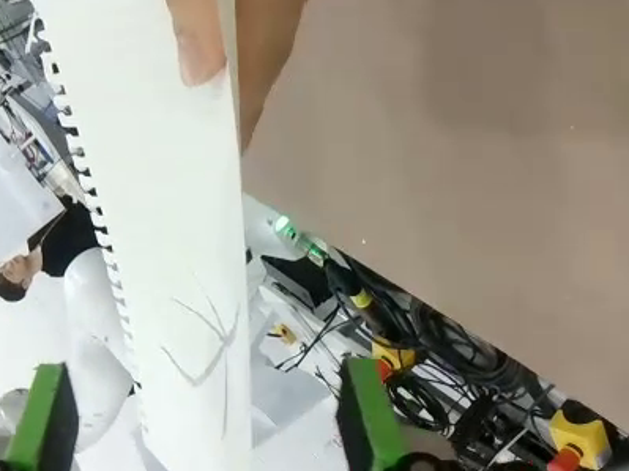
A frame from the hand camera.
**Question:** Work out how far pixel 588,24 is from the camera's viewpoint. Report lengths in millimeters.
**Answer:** 221

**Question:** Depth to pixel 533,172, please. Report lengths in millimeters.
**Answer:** 313

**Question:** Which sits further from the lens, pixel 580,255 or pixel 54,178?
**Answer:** pixel 54,178

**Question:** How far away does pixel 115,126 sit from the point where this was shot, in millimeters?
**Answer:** 187

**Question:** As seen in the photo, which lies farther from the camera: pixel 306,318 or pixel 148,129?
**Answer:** pixel 306,318

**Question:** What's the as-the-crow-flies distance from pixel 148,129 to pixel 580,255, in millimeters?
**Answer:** 267

